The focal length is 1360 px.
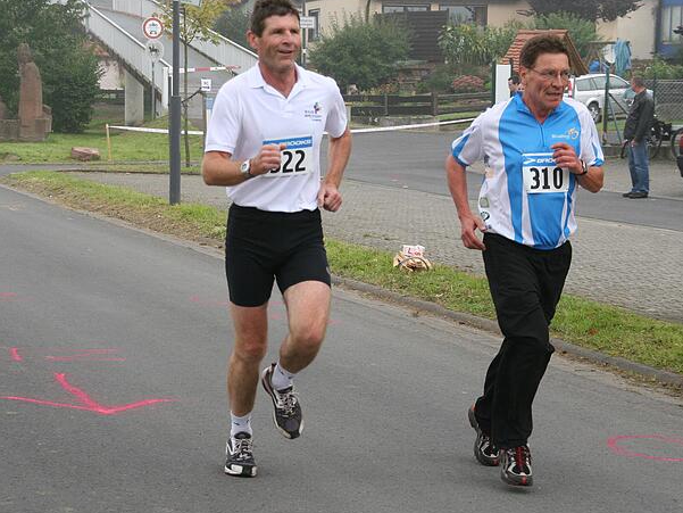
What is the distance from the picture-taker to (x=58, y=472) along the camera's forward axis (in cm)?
570

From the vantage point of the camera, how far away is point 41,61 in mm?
43134

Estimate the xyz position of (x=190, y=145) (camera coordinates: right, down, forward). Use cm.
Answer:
(-391, -288, 3527)

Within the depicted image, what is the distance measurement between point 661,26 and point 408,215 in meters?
48.1

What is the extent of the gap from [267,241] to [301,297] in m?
0.27

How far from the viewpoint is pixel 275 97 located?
18.3ft

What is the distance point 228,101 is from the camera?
551cm

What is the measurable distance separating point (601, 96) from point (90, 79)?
628 inches

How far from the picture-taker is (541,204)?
577cm

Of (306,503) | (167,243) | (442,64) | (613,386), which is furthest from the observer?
(442,64)

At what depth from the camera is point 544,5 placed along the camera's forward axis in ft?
189

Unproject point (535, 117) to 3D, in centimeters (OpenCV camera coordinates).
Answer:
(84, -60, 586)

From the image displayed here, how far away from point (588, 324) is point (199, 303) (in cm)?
309

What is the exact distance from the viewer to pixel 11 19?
43.7 meters

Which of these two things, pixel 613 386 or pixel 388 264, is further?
pixel 388 264

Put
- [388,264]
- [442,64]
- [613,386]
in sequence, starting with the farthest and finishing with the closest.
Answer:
[442,64], [388,264], [613,386]

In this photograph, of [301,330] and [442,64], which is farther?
[442,64]

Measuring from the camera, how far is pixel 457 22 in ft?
198

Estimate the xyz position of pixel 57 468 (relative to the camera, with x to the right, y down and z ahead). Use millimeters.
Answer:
(-1199, 892, 5763)

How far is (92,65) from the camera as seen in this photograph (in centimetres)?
4422

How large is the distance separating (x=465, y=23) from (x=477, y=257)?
46.1m

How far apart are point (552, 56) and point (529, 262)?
0.88 m

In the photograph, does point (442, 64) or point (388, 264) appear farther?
point (442, 64)
